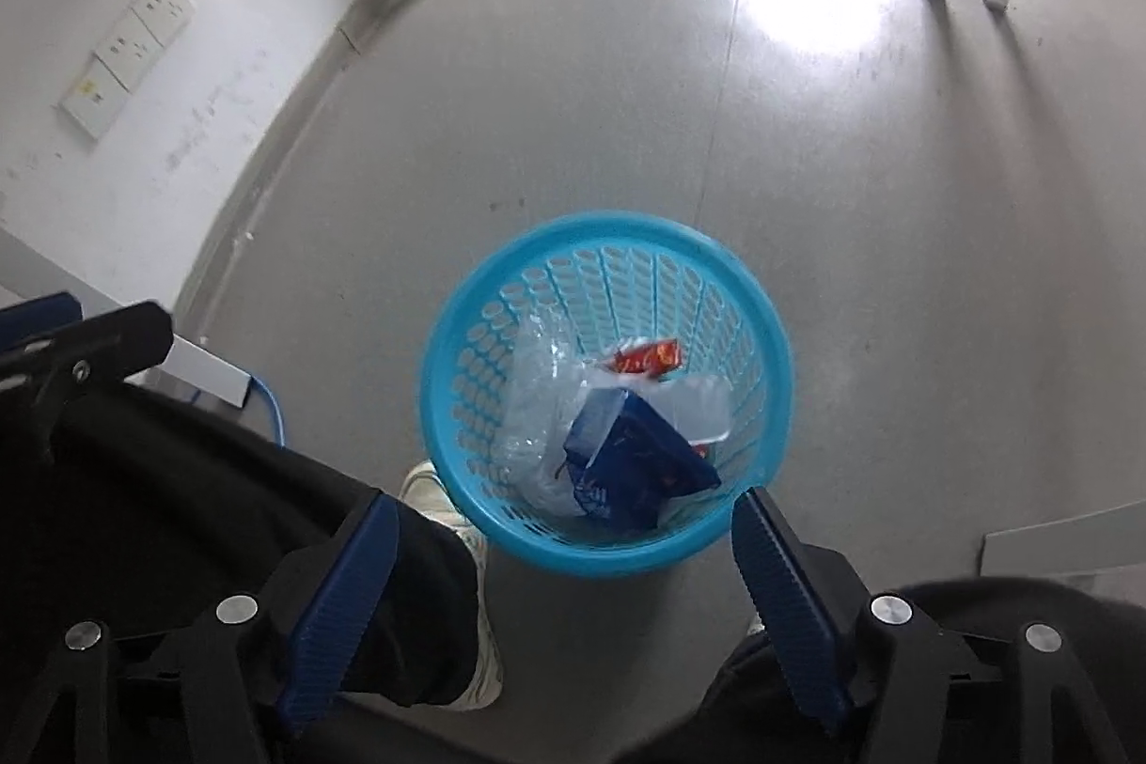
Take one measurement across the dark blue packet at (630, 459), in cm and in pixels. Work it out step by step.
Real size ≈ 9.9 cm
Edge pixels: (580, 508), (670, 423)
Size in pixels = √((670 − 580)² + (508 − 423)²) = 124 px
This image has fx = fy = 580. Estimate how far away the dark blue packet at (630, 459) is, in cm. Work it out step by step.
Distance = focal length × real size ÷ size in pixels = 580 × 9.9 ÷ 124 = 46.3 cm
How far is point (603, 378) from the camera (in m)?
0.514
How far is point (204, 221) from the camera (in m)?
0.778
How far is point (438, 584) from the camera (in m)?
0.435
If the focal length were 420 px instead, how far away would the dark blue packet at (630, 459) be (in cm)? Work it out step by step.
Distance = focal length × real size ÷ size in pixels = 420 × 9.9 ÷ 124 = 33.5 cm
